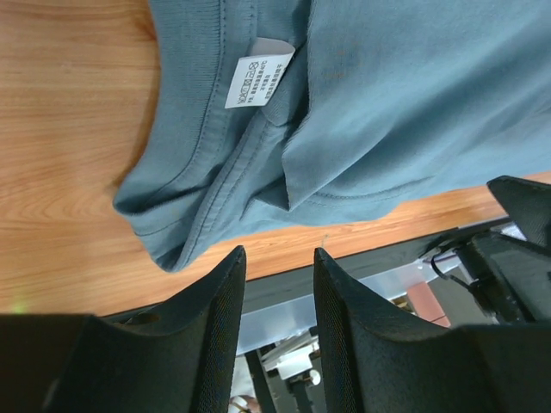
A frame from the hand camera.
<question>With the cloth seen at x=405, y=101 held fixed, is a leftward move what the gripper needs to line up with it? Return a boolean.</question>
<answer>false</answer>
<question>right or left: where does the cloth seen at x=405, y=101 have to go to get to the label seen at x=259, y=70?</question>
<answer>left</answer>
